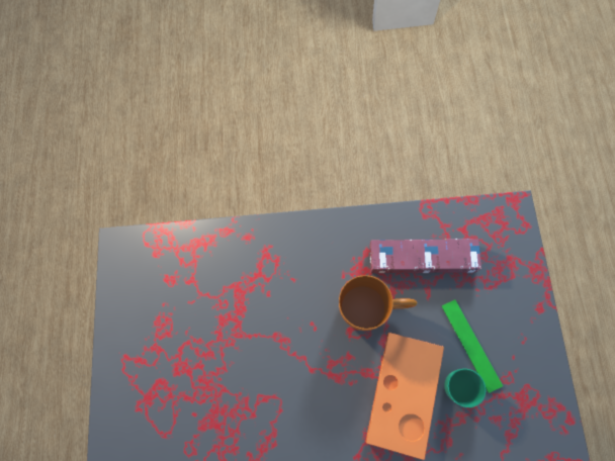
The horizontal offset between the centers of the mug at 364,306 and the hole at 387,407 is 0.154 m.
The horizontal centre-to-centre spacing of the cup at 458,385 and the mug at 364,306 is 0.188 m.
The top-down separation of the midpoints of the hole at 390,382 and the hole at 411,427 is 0.069 m.
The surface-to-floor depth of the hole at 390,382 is 0.007 m.
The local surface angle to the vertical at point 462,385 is 90 deg.
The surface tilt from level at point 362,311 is 0 deg.
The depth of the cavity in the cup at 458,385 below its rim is 0.036 m.
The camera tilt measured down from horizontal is 74 deg.
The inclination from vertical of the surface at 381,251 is 90 deg.
